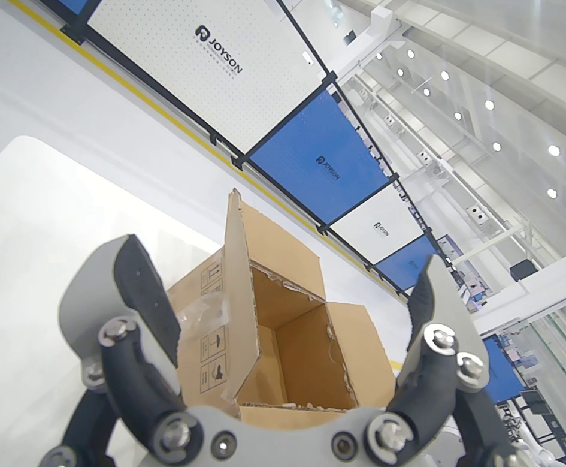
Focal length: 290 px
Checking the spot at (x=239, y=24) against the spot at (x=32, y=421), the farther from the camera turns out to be the spot at (x=239, y=24).
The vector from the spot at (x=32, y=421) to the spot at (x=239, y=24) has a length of 235 cm.
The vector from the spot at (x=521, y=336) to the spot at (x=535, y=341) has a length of 35 cm.
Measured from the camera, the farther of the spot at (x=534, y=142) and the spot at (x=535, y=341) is the spot at (x=535, y=341).
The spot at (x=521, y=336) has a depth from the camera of 593 cm.
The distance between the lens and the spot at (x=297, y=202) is 320 cm.
